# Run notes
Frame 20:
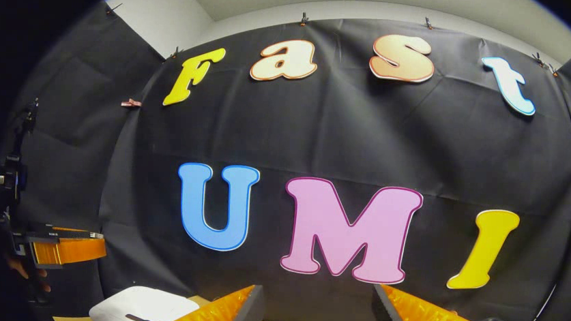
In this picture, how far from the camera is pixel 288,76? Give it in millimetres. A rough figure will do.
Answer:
662 millimeters
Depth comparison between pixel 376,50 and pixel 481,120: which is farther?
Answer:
pixel 376,50
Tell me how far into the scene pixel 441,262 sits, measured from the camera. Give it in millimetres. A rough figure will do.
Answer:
405 millimeters
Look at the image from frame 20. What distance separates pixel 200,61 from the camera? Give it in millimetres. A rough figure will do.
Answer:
807 millimeters
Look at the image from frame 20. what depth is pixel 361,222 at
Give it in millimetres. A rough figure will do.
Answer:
493 millimeters
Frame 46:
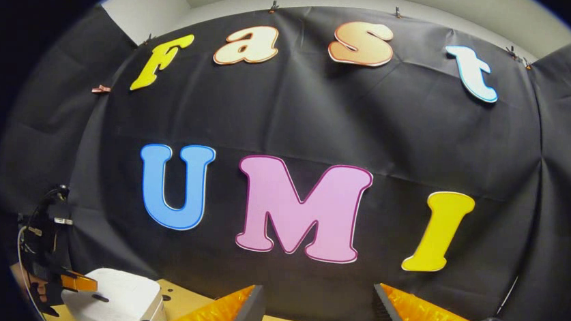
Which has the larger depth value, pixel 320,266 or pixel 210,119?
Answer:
pixel 210,119
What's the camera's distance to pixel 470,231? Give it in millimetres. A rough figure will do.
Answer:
440 millimeters
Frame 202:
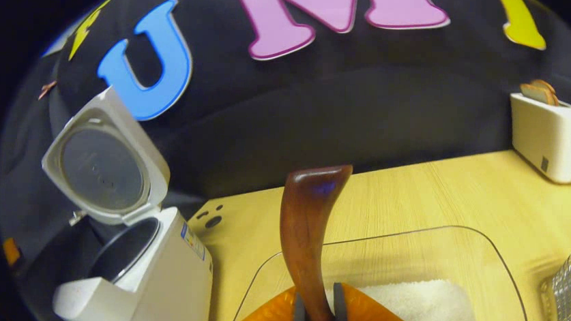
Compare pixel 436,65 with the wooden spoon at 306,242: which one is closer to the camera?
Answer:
the wooden spoon at 306,242
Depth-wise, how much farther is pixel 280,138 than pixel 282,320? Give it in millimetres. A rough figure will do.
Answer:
383 millimeters
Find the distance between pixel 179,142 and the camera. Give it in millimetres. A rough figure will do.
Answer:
515 millimeters
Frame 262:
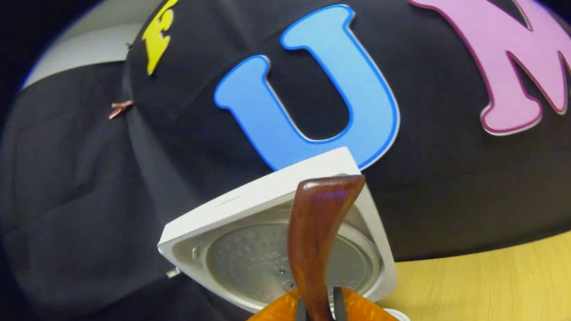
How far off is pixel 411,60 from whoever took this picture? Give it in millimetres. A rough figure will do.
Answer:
236 millimeters
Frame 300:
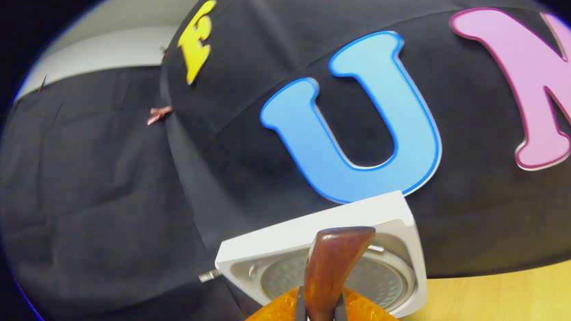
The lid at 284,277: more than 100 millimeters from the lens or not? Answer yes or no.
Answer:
yes
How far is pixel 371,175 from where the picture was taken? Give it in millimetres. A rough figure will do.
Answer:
357 millimeters
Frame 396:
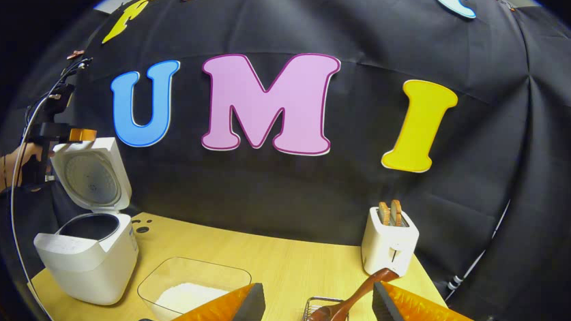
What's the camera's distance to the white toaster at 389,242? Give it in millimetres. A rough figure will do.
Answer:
431 millimeters
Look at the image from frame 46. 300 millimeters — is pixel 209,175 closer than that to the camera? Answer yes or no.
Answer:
no
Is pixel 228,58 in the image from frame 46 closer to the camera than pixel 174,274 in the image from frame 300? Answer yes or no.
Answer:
no
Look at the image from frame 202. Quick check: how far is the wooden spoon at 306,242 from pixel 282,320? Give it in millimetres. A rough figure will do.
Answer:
49 millimeters
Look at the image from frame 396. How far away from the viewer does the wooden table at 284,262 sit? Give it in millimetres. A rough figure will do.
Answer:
544 millimeters
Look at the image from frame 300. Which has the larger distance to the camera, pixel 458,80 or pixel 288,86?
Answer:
pixel 288,86
